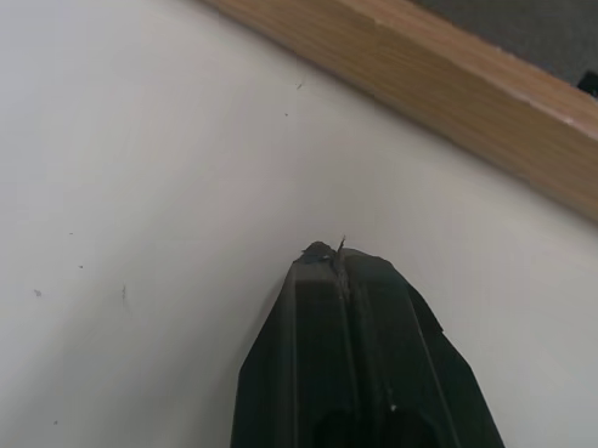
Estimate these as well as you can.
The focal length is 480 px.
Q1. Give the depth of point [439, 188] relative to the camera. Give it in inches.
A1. 4.5 inches

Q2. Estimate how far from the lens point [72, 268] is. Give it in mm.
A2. 100 millimetres

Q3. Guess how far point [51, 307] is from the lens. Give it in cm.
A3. 9.6 centimetres

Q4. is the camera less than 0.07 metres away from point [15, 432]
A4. no

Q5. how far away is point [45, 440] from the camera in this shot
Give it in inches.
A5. 3.4 inches

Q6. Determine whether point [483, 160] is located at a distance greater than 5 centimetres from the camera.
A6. yes

